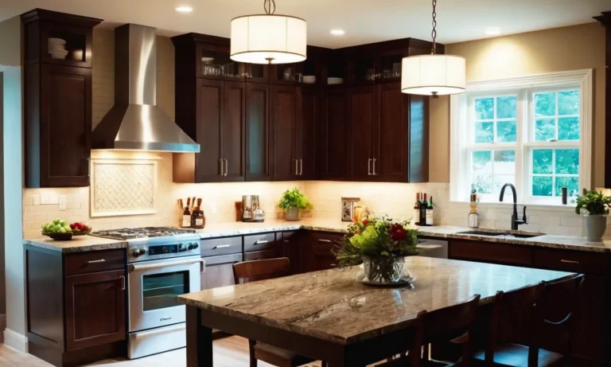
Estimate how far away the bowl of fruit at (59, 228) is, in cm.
518.0
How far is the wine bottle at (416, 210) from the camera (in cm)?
645.7
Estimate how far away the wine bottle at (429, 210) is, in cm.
634.4
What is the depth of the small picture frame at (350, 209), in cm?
705.9
